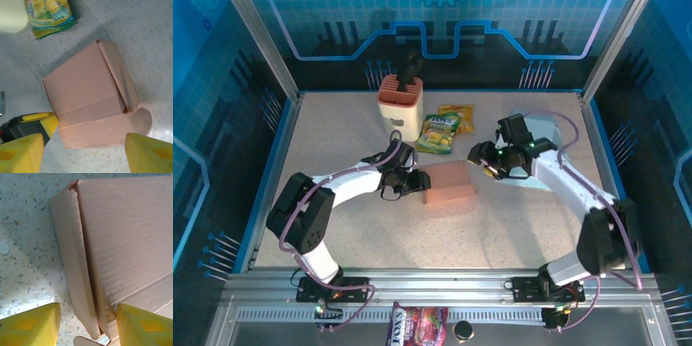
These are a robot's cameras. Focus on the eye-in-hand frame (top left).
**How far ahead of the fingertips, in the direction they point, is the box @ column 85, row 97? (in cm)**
around 11.4 cm

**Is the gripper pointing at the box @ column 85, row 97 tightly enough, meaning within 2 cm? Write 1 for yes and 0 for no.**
0

